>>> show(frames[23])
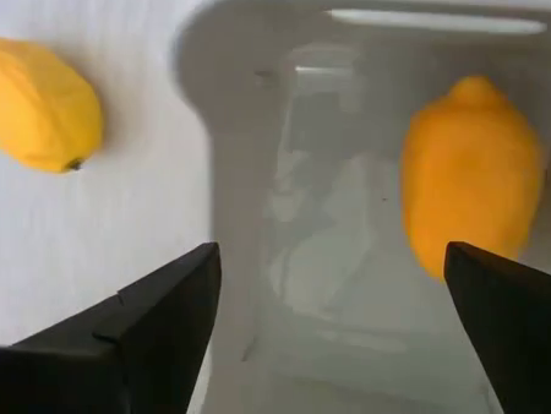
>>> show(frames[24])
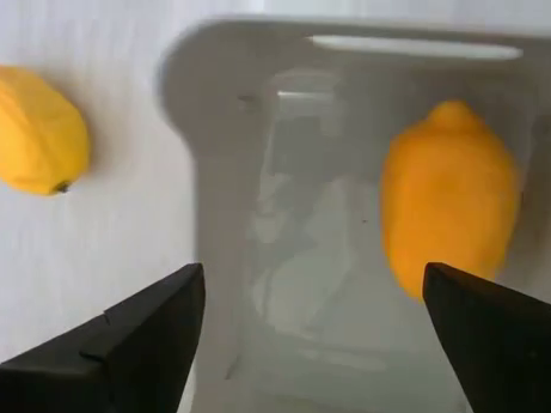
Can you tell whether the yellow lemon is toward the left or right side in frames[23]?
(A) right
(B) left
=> B
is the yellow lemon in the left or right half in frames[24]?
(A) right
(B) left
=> B
